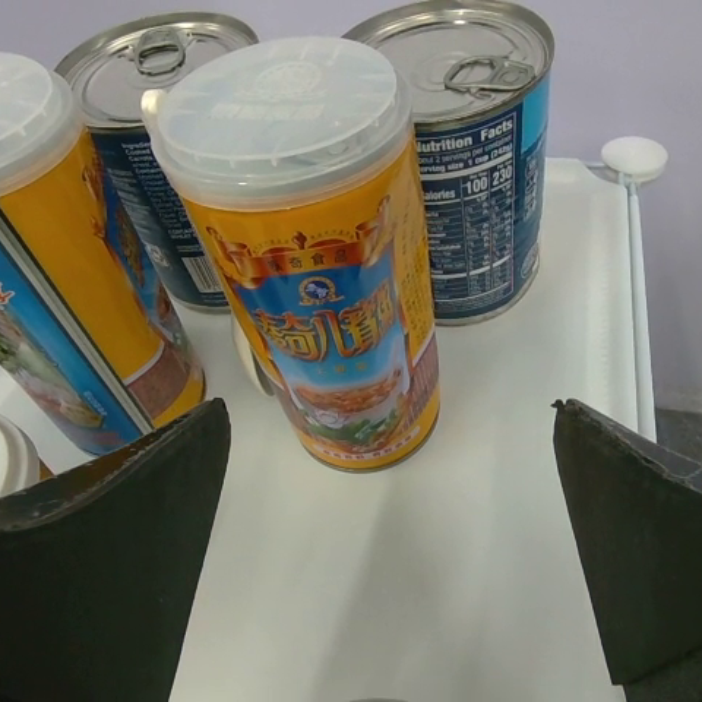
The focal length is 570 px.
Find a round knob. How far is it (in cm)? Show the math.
Pixel: (635, 157)
Edges: (609, 141), (661, 172)
Span in pixels = sqrt((661 - 609)**2 + (172 - 141)**2) = 61 px
Real span ~ 3.6 cm
Distance = focal length * real span / span in pixels = 570 * 3.6 / 61 = 33.6 cm
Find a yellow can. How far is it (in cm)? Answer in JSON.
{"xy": [302, 247], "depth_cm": 14.0}
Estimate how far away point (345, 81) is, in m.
0.143
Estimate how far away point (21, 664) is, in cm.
7.2
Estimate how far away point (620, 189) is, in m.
0.309
